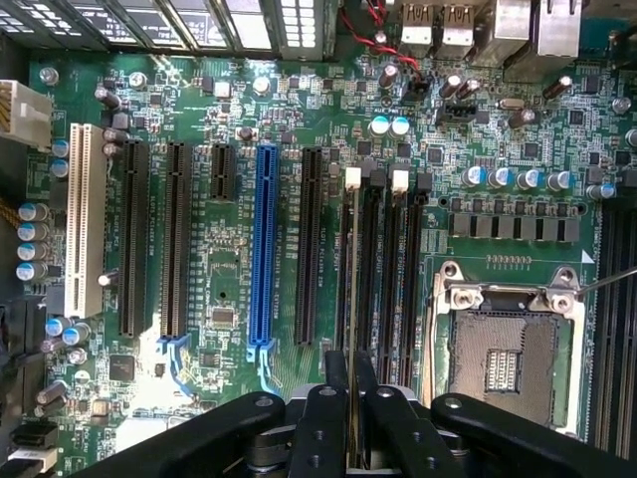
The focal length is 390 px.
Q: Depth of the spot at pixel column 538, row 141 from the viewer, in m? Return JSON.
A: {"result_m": 0.184}
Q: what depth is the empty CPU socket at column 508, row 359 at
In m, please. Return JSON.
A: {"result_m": 0.185}
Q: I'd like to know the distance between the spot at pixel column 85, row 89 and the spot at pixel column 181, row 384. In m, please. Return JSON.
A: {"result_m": 0.145}
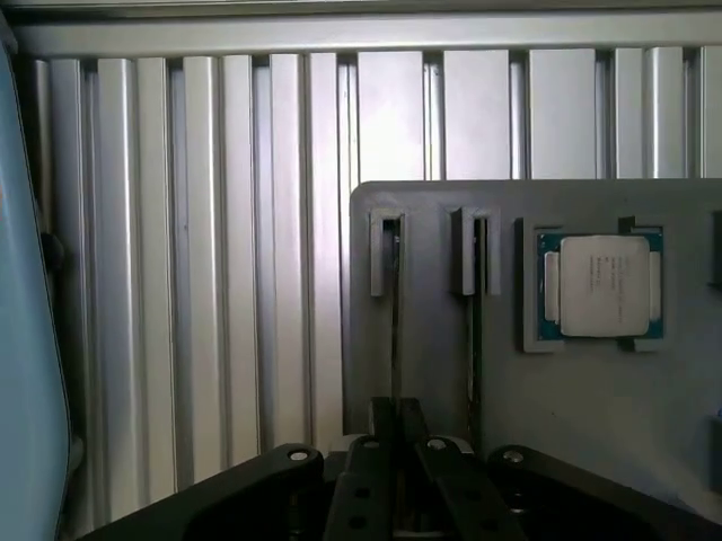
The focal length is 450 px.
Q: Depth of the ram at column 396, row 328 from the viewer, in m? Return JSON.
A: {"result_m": 0.199}
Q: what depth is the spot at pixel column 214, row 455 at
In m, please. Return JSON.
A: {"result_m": 0.207}
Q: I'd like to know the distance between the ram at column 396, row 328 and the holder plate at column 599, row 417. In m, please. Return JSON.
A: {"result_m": 0.101}
